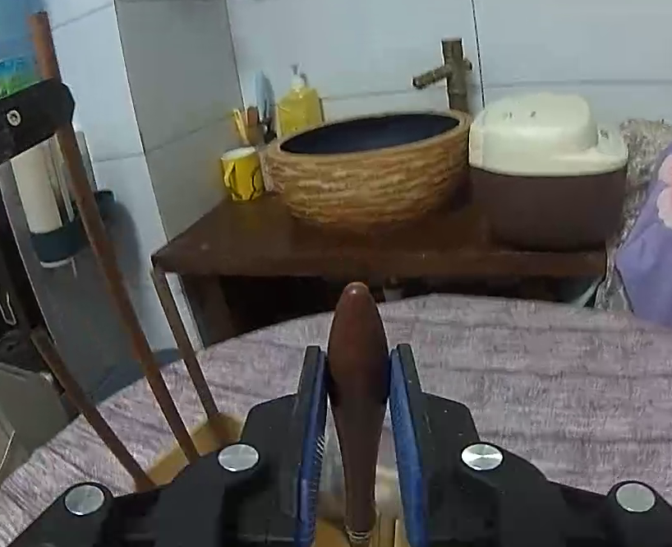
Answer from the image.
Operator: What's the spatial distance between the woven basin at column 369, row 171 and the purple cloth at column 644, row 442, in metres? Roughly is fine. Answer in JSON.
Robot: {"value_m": 0.54}
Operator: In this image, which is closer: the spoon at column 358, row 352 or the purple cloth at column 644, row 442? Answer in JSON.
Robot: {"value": "spoon"}
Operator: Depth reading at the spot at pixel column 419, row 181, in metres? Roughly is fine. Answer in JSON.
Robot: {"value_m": 0.77}
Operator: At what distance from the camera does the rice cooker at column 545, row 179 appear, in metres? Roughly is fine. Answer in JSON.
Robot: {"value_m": 0.60}
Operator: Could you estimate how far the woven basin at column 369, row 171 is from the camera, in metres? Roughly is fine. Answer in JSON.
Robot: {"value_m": 0.75}
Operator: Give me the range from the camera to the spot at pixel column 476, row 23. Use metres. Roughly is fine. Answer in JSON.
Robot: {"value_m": 0.96}
